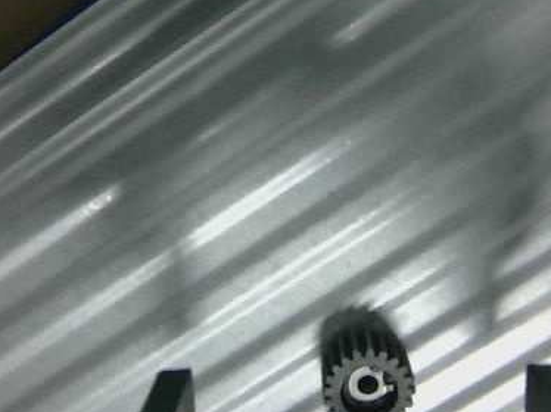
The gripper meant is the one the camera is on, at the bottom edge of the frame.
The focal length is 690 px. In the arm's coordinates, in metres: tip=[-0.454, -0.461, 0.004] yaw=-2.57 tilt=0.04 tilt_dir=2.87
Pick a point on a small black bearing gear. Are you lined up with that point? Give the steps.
Small black bearing gear: at (367, 370)
Where the gripper would land: (356, 391)
Error right in the image ≈ 0.002 m
Error up in the image ≈ 0.006 m
Image right, in the arm's axes = (cos(yaw), sin(yaw)) = (cos(-2.57), sin(-2.57)) = (-0.841, -0.541)
Image up, in the arm's axes = (-sin(yaw), cos(yaw)) = (0.541, -0.841)
Move = error right * image right + error up * image up = 0.002 * (-0.841, -0.541) + 0.006 * (0.541, -0.841) = (0.002, -0.006) m
Target = tip + move = (-0.454, -0.461) + (0.002, -0.006) = (-0.452, -0.467) m
Length of the move = sqrt(0.002^2 + (-0.006)^2) = 0.006 m
Lined up (within 0.02 m)? 0.006 < 0.02, so yes
